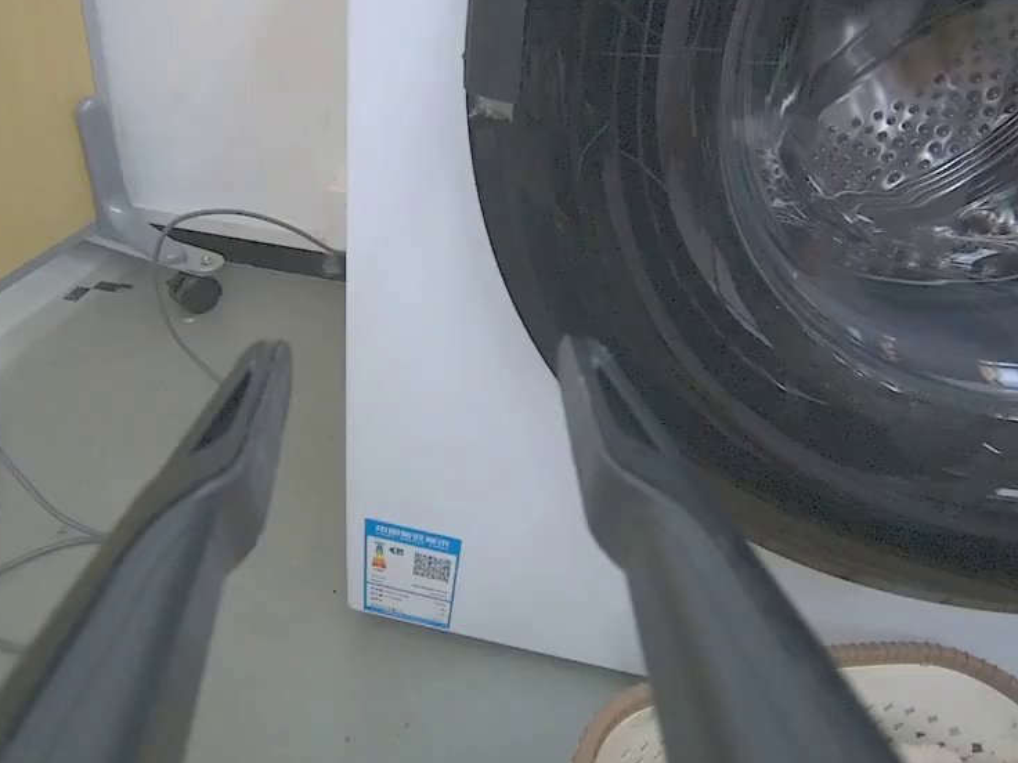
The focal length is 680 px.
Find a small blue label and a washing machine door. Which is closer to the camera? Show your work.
Small blue label: pixel (411, 571), depth ≈ 47.7 cm
Washing machine door: pixel (612, 252), depth ≈ 28.6 cm
Comparison: 28.6 < 47.7
Answer: washing machine door
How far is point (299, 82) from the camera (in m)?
0.845
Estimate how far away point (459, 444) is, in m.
0.400
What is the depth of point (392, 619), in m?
0.546
